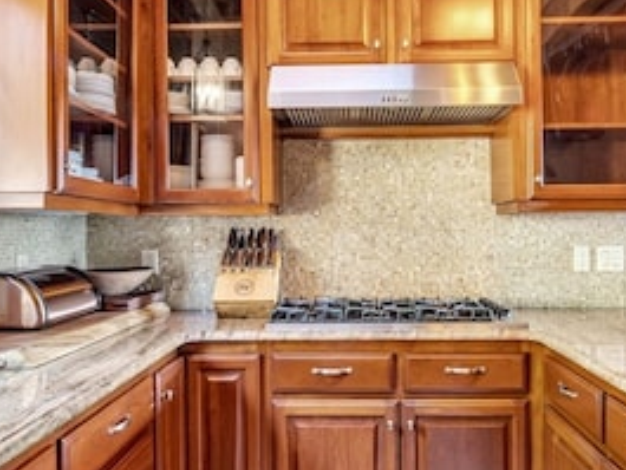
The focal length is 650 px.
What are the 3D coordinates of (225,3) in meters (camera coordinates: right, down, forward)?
(-0.34, -0.90, 2.57)

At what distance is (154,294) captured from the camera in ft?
8.71

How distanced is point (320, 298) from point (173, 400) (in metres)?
0.89

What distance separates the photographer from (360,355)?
219cm

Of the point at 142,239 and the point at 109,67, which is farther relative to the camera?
the point at 142,239

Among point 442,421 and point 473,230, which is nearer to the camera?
point 442,421

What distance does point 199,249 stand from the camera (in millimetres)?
2858

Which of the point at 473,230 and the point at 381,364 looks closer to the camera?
the point at 381,364

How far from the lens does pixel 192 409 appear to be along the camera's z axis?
86.8 inches

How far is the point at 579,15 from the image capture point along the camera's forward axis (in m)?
2.48

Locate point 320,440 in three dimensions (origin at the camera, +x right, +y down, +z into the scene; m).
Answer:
(0.03, 0.71, 2.20)

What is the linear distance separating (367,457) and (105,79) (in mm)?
1574

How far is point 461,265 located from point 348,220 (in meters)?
0.53

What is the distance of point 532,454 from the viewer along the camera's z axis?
2.14 meters

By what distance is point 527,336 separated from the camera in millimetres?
2134

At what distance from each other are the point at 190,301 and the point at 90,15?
124 cm

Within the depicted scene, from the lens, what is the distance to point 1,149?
6.00ft

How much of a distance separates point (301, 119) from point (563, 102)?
1.04 metres

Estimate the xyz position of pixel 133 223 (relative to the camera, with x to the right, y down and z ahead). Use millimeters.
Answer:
(-780, -49, 2873)

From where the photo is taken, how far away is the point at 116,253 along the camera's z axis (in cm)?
288

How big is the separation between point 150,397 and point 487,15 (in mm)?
1824
